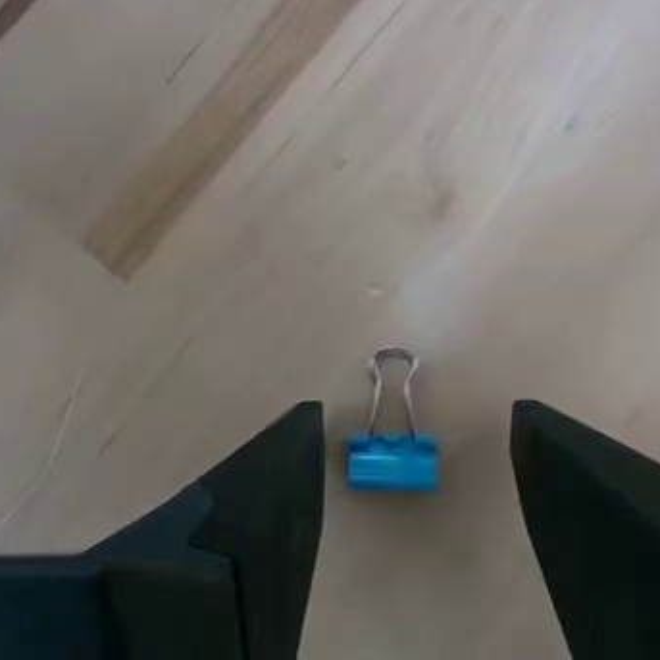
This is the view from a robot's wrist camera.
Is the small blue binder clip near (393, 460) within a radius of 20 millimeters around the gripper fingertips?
Yes
